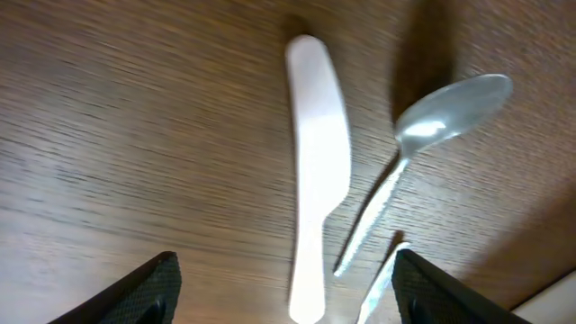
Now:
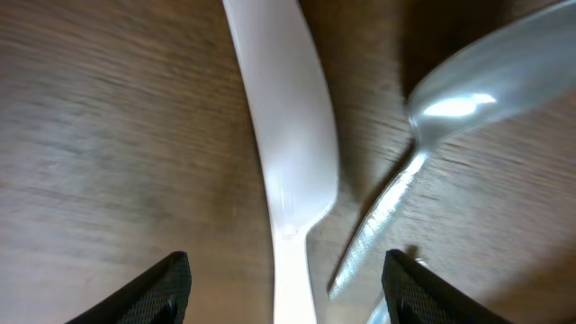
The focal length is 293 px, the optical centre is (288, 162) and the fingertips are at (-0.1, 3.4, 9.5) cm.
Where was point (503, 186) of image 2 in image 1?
[460, 184]
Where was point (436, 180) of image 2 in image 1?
[414, 179]
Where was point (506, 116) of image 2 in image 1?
[455, 135]
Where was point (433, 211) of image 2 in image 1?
[413, 202]
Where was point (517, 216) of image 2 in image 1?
[473, 207]
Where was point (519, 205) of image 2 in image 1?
[473, 198]
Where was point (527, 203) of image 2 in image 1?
[478, 197]
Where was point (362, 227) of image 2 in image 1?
[363, 215]
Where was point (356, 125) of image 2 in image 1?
[361, 139]
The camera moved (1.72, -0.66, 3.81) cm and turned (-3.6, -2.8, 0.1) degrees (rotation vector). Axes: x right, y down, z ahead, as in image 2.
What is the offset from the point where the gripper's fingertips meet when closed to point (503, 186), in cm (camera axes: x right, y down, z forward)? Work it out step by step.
In image 1: (460, 184)
Lens distortion: small
Corrected for the turn = (460, 184) rotated by (3.6, 2.8, -0.1) degrees = (479, 166)
Disparity in x = 479 - 503 = -24 px
Pixels from centre = 479 - 288 = 191 px
Depth = (focal length * move right - pixels from centre * move ahead) / disparity = (293 * 1.72 - 191 * 3.81) / (-24) = (503.96 - 727.71) / (-24) = -223.75 / (-24) = 9.3 cm
Right of the camera = (x - centre x) * depth / focal length = (503 - 288) * 9.3 / 293 = 6.8 cm
Down from the camera = (y - centre y) * depth / focal length = (186 - 162) * 9.3 / 293 = 0.8 cm
From the fingertips = (right, down, depth) - fingertips = (6.8, 0.8, 9.3) - (-0.1, 3.4, 9.5) = (6.9, -2.6, -0.2) cm
Between the fingers? no
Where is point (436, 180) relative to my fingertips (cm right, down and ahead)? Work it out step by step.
In image 1: (414, 179)
Lens distortion: small, but the shift is too small to rely on once the turn is undone
Depth: about 9.2 cm
Right of the camera = (x - centre x) * depth / focal length = (436 - 288) * 9.2 / 293 = 4.6 cm
Down from the camera = (y - centre y) * depth / focal length = (180 - 162) * 9.2 / 293 = 0.6 cm
From the fingertips = (right, down, depth) - fingertips = (4.6, 0.6, 9.2) - (-0.1, 3.4, 9.5) = (4.7, -2.8, -0.3) cm
Between the fingers? no
